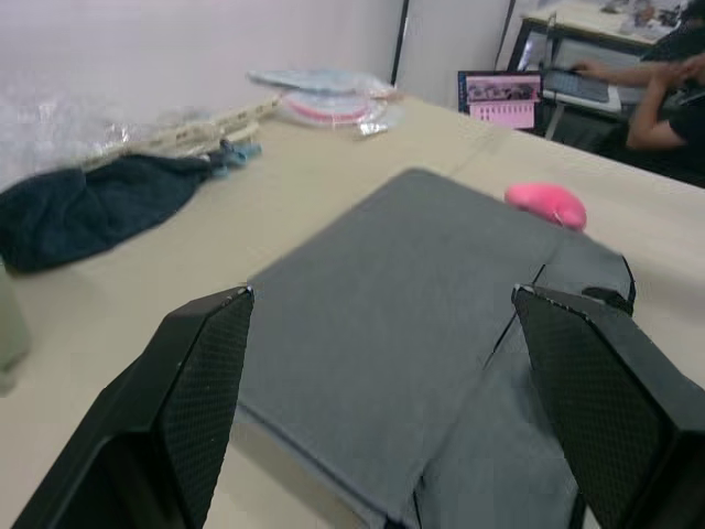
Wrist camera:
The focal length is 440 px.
- the bag seen at (409,321) z distance from camera (inches): 13.8
- the bag seen at (409,321) / the person seen at (661,99) distance (inches): 49.8
- depth of the person seen at (661,99) (inches): 46.6
- point (437,263) camera range (inches): 16.5
- depth at point (551,269) (inches): 16.8
- point (658,384) observed depth (inches): 2.4
- 3D distance between point (551,269) and point (66,211) (inches): 18.6
